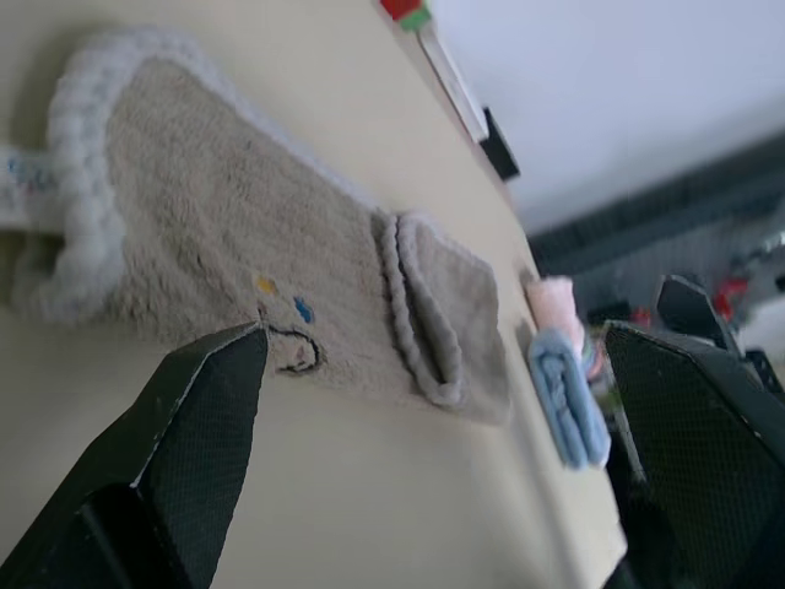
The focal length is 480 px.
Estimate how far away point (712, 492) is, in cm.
6.7
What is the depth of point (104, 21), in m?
0.14
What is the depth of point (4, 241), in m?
0.10
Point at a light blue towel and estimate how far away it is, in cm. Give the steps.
Position in the image: (577, 422)
Endpoints: (539, 331), (592, 464)
Size in pixels = √((592 - 539)² + (464 - 331)²) = 143 px
True size ≈ 15.7 cm
Depth = focal length · true size / size in pixels = 480 · 15.7 / 143 = 52.7 cm
